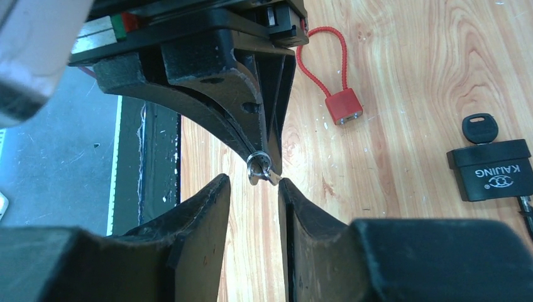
Someone wants to drag the small key @ x=480, y=126 to the red padlock @ x=345, y=108. Do they drag it right or left in the picture?
left

The gripper's maximum opening is 5 cm. Is the red padlock @ x=345, y=108 narrow enough to go between the fingers? (Y/N)
Y

